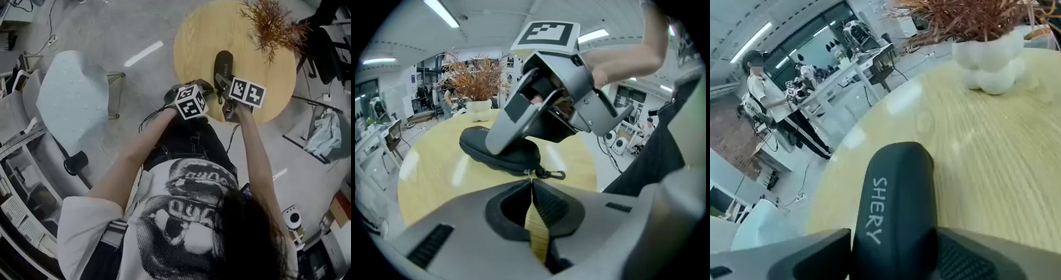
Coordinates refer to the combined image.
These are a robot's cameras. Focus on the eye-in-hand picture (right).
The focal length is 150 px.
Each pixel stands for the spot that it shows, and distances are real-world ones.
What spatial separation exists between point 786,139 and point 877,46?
1.89 meters

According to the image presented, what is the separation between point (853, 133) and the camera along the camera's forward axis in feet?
1.09

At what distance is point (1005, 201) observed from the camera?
96 mm

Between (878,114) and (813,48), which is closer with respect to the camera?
(878,114)

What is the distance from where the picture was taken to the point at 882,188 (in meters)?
0.11

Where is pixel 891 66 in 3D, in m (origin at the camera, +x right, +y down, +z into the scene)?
(0.074, -1.123, 2.142)

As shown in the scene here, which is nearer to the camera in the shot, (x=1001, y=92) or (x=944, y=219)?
(x=944, y=219)

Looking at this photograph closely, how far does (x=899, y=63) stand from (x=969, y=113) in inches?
144.79

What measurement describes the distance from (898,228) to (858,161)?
0.553ft

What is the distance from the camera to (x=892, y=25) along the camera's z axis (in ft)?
12.65

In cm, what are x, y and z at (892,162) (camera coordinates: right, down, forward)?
(0.6, 1.9, 12.6)

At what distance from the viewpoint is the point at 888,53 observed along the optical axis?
1945mm

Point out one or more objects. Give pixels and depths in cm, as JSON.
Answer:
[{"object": "case", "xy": [895, 230], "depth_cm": 9.2}]

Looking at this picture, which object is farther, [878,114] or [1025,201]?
[878,114]

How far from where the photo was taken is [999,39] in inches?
5.03

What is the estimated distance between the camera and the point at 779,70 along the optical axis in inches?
133.16

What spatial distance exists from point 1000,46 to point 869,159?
23.9cm

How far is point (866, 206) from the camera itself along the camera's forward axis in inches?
4.21
